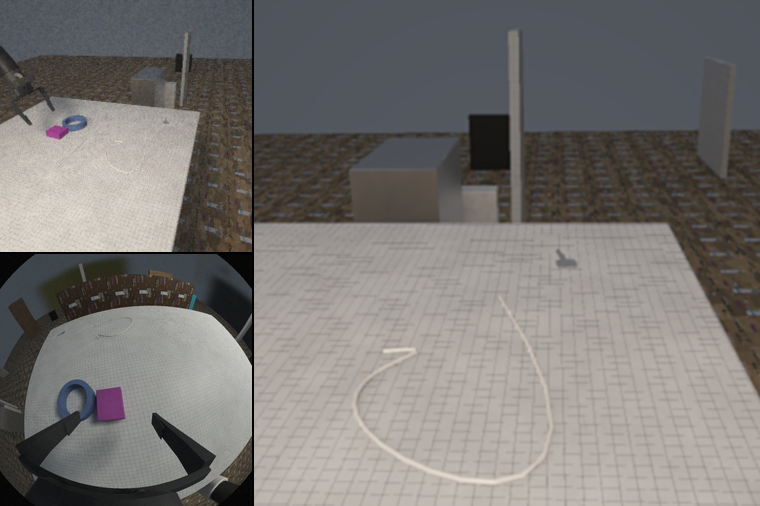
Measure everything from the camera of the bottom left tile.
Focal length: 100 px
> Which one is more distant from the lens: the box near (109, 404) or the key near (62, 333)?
The key.
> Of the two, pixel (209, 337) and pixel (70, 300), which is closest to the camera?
Pixel (209, 337).
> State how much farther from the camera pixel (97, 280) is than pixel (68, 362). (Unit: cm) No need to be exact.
14cm.
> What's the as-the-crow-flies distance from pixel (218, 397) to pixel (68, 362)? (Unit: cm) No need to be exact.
49cm.
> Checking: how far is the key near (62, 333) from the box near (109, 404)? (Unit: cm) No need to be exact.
44cm.
